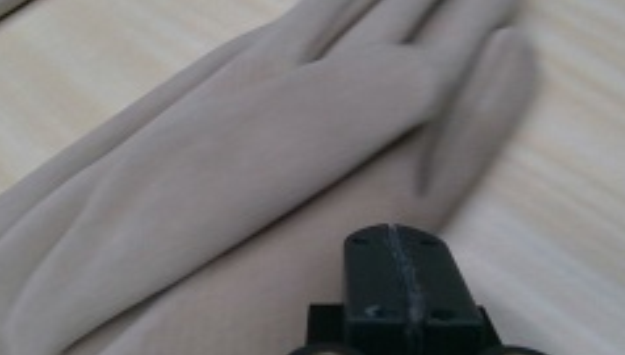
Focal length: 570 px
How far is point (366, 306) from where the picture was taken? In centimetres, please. 7.3 cm
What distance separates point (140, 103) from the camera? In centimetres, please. 16.3 cm
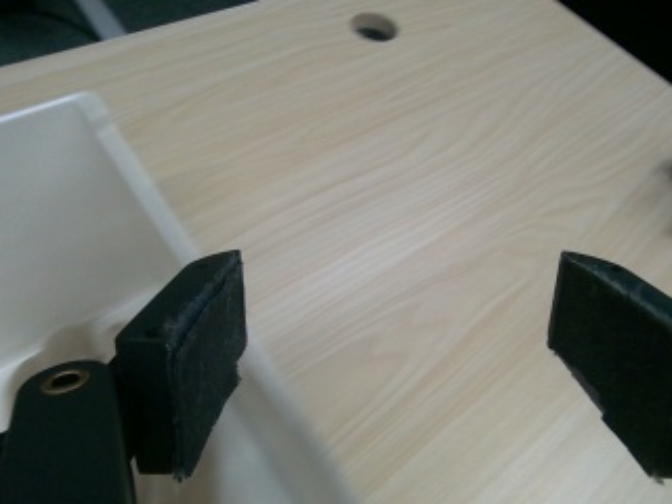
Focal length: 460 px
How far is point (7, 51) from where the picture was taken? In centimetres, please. 139.1 cm
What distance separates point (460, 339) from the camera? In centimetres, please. 30.0 cm
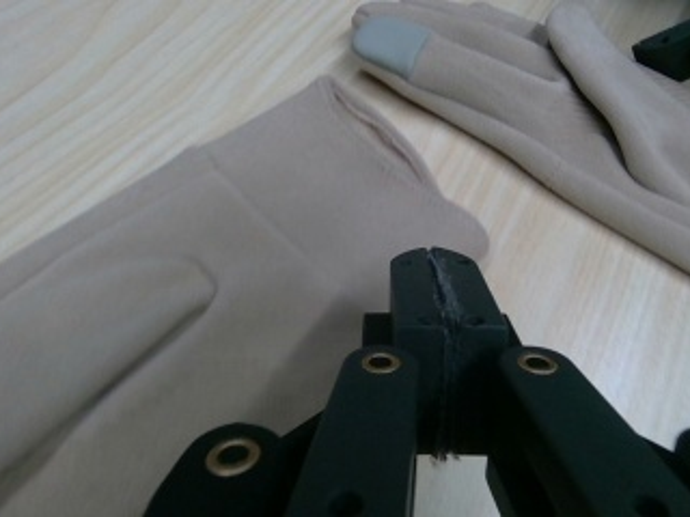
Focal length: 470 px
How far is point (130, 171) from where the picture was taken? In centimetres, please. 15.9 cm
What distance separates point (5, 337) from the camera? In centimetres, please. 13.2 cm
